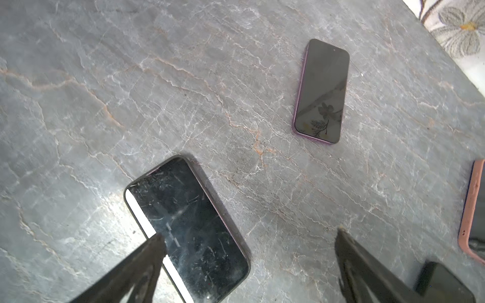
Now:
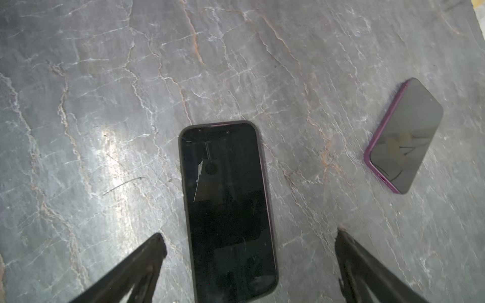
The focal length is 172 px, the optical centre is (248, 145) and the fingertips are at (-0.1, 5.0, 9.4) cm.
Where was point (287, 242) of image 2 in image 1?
[250, 230]
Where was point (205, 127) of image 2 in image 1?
[142, 178]
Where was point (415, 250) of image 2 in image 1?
[365, 181]
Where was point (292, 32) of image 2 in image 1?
[188, 57]
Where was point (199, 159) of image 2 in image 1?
[148, 205]
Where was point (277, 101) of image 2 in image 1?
[198, 123]
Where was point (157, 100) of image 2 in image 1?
[96, 176]
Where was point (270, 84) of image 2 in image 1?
[187, 112]
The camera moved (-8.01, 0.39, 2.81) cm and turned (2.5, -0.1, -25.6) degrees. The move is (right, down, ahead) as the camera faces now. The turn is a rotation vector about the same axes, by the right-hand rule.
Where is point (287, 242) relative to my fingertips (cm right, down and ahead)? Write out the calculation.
In image 1: (250, 230)
Lens distortion: small
Without the rotation = (250, 230) rotated by (-2.5, 0.1, 25.6) degrees = (211, 232)
Disparity in x = 211 − 287 = -76 px
Pixels from centre = 211 − 248 = -37 px
Depth = (focal length × move right − pixels from centre × move ahead) ÷ disparity = (172 × (-8.01) − (-37) × 2.81) ÷ (-76) = (-1377.72 − (-103.97)) ÷ (-76) = -1273.75 ÷ (-76) = 16.8 cm
Right of the camera ≈ 3.7 cm
Down from the camera ≈ 8.9 cm
From the fingertips = (right, down, depth) − fingertips = (3.7, 8.9, 16.8) − (-0.1, 5.0, 9.4) = (3.8, 3.9, 7.4) cm
Between the fingers? no
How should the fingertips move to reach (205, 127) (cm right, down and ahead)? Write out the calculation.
In image 1: (142, 178)
Lens distortion: small
Without the rotation = (142, 178) rotated by (-2.5, 0.1, 25.6) degrees = (137, 136)
Disparity in x = 137 − 205 = -68 px
Pixels from centre = 137 − 248 = -111 px
Depth = (focal length × move right − pixels from centre × move ahead) ÷ disparity = (172 × (-8.01) − (-111) × 2.81) ÷ (-68) = (-1377.72 − (-311.91)) ÷ (-68) = -1065.81 ÷ (-68) = 15.7 cm
Right of the camera = (x − centre x) × depth ÷ focal length = (205 − 248) × 15.7 ÷ 172 = -3.9 cm
Down from the camera = (y − centre y) × depth ÷ focal length = (127 − 145) × 15.7 ÷ 172 = -1.6 cm
From the fingertips = (right, down, depth) − fingertips = (-3.9, -1.6, 15.7) − (-0.1, 5.0, 9.4) = (-3.8, -6.6, 6.3) cm
Between the fingers? no
